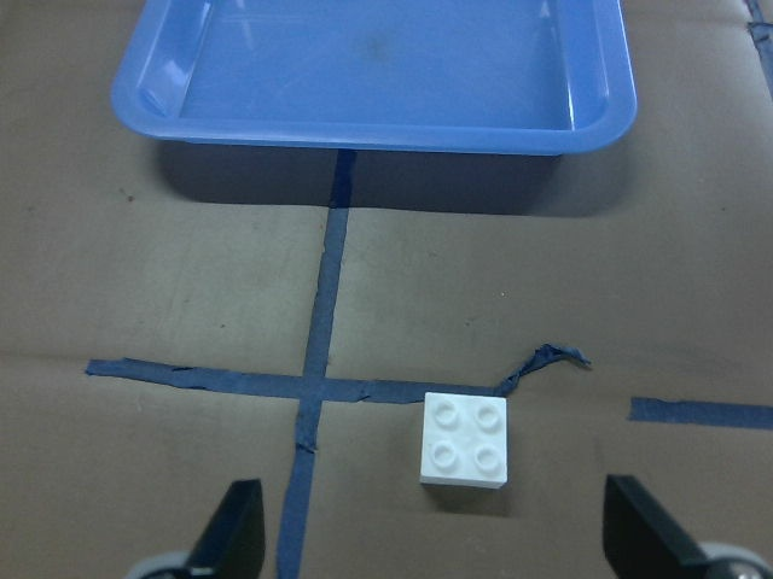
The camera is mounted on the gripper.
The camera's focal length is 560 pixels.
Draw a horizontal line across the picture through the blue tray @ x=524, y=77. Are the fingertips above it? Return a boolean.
False
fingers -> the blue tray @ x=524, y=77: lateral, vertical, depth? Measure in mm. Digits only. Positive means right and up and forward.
[66, 161, 183]
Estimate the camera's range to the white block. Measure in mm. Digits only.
214
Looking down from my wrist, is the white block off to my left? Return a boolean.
False
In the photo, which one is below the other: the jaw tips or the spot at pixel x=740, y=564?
The spot at pixel x=740, y=564
